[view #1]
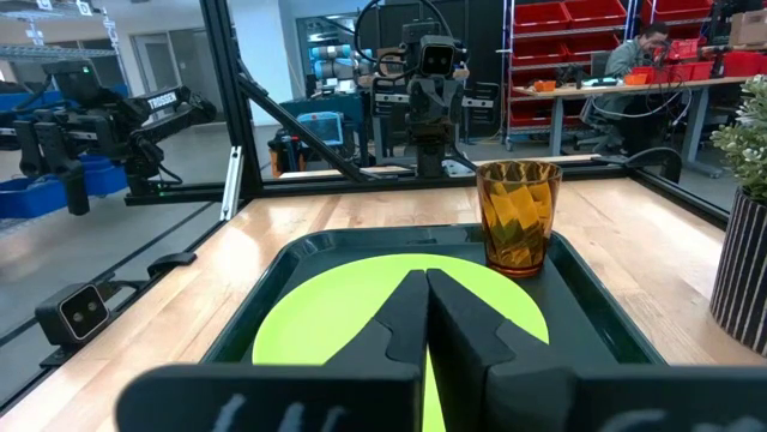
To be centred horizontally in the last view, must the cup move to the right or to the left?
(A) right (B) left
(B) left
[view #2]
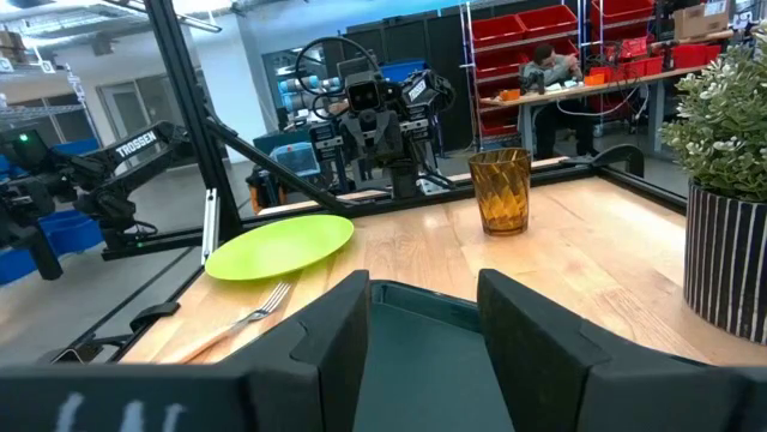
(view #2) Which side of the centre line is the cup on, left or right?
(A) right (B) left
(A) right
